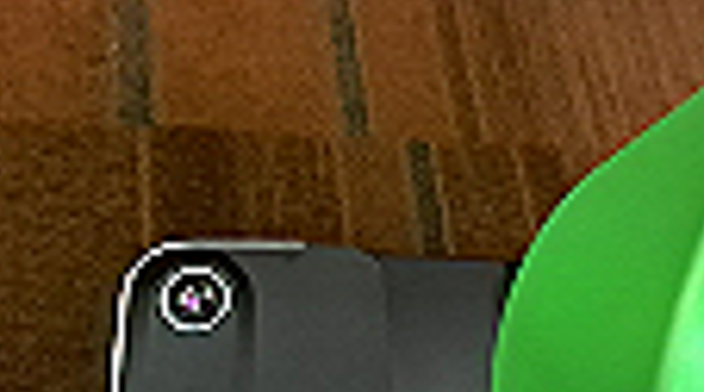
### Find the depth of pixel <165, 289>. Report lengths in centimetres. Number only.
47.3

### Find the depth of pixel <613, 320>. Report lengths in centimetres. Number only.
10.9

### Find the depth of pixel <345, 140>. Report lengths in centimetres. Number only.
90.6

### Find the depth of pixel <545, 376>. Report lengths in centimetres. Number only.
12.8

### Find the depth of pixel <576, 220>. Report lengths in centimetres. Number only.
14.0

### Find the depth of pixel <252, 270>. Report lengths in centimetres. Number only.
50.5

